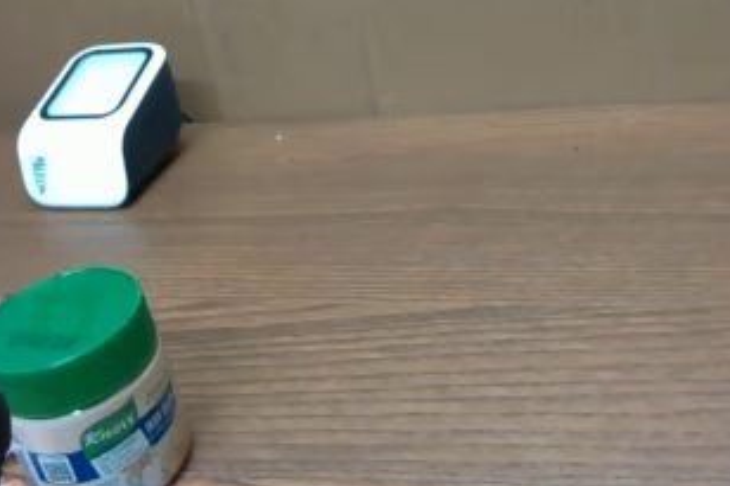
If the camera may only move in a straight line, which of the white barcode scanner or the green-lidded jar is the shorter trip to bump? the green-lidded jar
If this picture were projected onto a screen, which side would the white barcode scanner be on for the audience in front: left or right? left
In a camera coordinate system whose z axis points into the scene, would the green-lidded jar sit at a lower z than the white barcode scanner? yes
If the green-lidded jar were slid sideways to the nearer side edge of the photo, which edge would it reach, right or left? left
